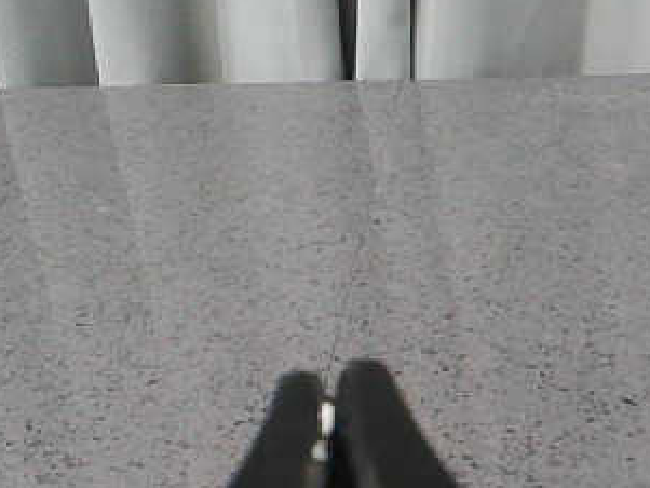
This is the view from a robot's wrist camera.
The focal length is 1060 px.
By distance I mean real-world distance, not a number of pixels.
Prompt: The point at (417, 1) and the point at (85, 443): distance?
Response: 420 mm

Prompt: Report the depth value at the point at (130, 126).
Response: 720 mm

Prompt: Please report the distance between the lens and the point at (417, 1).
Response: 732 mm

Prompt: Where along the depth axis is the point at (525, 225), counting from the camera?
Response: 553 mm

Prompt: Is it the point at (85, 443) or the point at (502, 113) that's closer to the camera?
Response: the point at (85, 443)

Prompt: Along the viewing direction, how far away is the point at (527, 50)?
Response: 752 mm

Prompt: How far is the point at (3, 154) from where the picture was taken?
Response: 695 mm

